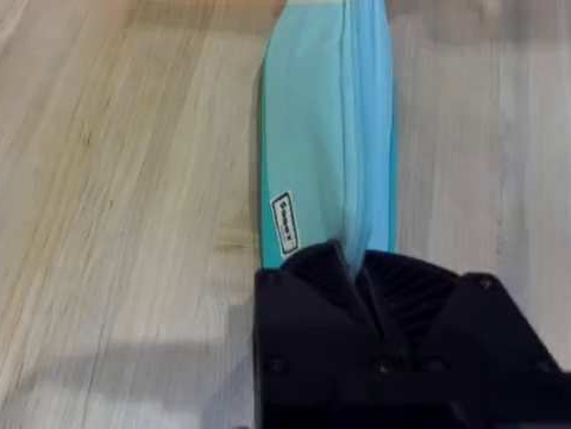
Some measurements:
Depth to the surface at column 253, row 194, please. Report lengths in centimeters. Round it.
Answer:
29 centimeters from the camera.
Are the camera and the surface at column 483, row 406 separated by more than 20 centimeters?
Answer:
no
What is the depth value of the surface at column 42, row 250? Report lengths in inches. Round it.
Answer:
Its depth is about 10 inches.
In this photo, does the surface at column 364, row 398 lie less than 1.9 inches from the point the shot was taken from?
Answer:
no
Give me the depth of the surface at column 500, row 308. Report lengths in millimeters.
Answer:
127 millimeters from the camera.
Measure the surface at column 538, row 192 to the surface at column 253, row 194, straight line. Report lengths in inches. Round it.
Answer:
approx 8 inches
